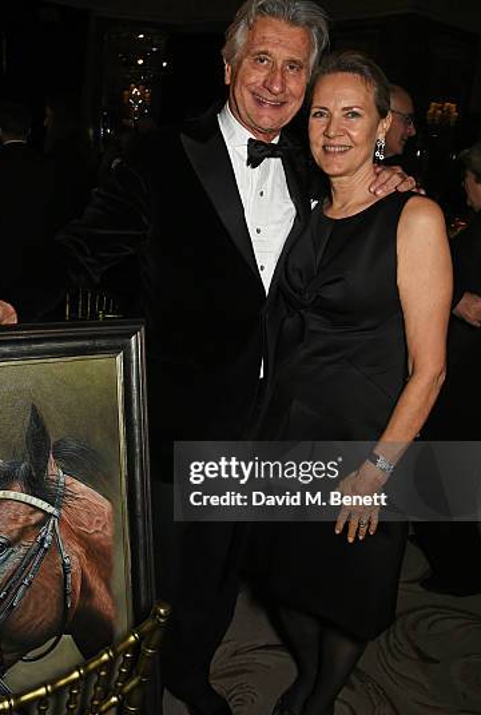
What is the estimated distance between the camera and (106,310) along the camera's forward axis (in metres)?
3.28

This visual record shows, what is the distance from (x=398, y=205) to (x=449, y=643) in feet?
5.29

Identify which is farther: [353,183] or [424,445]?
[424,445]

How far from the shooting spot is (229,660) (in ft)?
8.07

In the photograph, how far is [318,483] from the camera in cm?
193

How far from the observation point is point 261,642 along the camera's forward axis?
2.58 meters

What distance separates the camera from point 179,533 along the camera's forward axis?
6.61ft

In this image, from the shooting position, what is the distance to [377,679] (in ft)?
7.89

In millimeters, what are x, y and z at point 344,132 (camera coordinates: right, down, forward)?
(236, -512, 1761)

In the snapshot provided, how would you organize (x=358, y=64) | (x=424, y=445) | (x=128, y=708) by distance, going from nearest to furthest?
(x=128, y=708) < (x=358, y=64) < (x=424, y=445)

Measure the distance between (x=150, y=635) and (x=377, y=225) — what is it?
105 cm

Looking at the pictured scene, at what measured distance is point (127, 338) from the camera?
1.23 m

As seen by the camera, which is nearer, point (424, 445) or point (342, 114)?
point (342, 114)

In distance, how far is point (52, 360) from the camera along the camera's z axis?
116cm

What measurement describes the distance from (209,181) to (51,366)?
2.75 ft

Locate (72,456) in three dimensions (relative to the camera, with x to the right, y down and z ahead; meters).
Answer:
(-0.26, 0.15, 1.18)

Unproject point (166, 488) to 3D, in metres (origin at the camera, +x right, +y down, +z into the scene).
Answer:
(-0.19, 0.33, 1.97)

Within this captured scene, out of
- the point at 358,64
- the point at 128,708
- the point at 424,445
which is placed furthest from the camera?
the point at 424,445

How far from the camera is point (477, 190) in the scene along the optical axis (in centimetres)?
316

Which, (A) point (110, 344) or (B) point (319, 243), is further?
(B) point (319, 243)

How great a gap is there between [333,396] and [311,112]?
0.67 m

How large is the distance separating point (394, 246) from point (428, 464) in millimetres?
1700

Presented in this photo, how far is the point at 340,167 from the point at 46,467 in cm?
103
